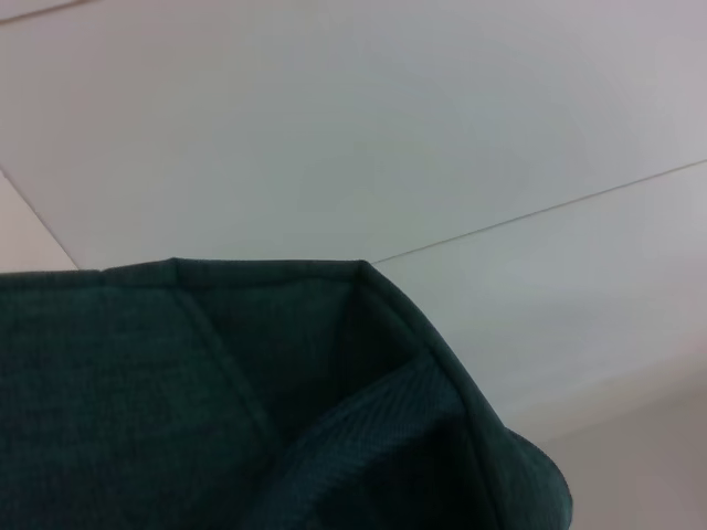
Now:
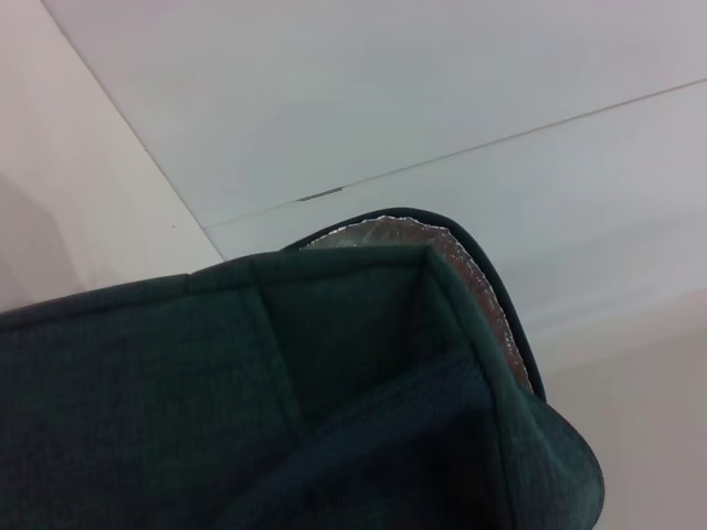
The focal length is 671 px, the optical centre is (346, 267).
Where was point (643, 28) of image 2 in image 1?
[509, 158]
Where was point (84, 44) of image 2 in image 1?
[22, 179]
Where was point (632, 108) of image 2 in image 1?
[511, 221]
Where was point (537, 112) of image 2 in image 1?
[430, 226]
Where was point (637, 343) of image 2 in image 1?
[554, 427]
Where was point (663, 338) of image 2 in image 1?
[577, 421]
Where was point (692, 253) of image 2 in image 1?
[587, 342]
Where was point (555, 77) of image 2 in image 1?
[441, 198]
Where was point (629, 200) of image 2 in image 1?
[522, 297]
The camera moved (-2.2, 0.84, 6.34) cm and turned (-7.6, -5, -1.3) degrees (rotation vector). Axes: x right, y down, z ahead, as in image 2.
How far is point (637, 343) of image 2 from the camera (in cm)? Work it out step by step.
Same point in image 1: (554, 427)
Lens distortion: small
With the camera's turn undone = (554, 427) rotated by (7.6, 5, 1.3) degrees = (612, 344)
Parallax in x = 612 - 637 = -25 px
Pixels from centre = 612 - 346 = 266 px
Depth = (focal length * move right - pixels from centre * move ahead) / parallax = (671 * (-2.2) - 266 * 6.34) / (-25) = (-1476.2 - 1686.44) / (-25) = -3162.64 / (-25) = 126.5 cm
